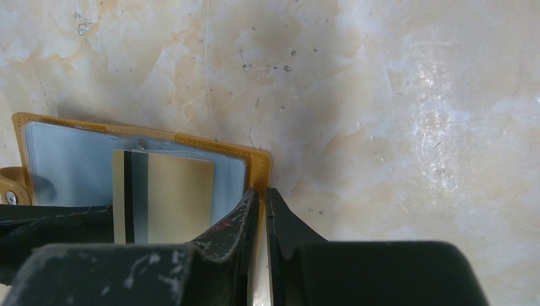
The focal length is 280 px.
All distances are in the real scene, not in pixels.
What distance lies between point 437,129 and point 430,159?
14 millimetres

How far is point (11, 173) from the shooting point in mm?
186

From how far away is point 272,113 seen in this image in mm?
140

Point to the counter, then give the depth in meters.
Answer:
(414, 127), 0.123 meters

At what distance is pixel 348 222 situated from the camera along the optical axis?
0.145 meters

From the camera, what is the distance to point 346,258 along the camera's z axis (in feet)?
0.107

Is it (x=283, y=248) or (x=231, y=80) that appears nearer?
(x=283, y=248)

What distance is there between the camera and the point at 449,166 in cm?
12.4

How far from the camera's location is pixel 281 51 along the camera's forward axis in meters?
0.130

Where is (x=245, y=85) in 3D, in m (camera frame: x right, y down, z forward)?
(-0.013, -0.035, 0.139)

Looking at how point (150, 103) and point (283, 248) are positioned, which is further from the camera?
point (150, 103)

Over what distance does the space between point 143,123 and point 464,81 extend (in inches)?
6.47

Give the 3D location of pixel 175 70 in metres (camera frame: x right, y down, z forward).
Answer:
(-0.051, -0.045, 0.148)

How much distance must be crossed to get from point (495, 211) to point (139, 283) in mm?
150

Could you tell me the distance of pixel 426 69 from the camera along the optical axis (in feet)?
0.379

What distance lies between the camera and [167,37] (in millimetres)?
144

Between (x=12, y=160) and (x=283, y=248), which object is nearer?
(x=283, y=248)

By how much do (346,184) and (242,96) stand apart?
0.069m
